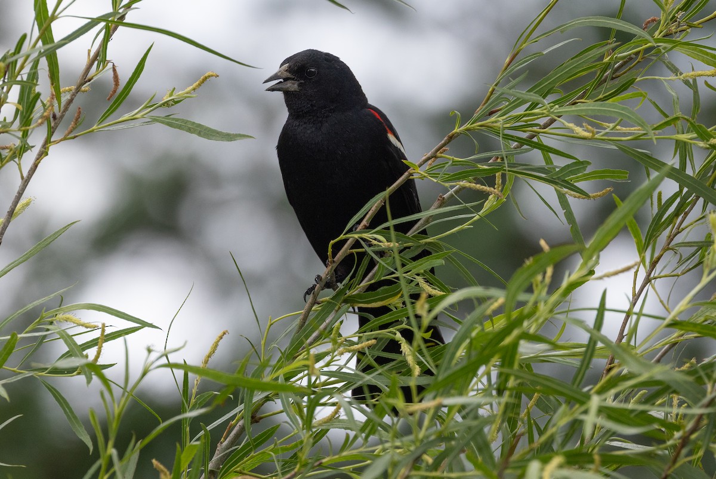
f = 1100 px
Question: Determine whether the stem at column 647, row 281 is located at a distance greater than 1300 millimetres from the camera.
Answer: No.

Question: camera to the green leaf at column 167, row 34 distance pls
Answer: 543 millimetres.

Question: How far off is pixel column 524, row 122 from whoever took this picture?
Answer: 613 millimetres.

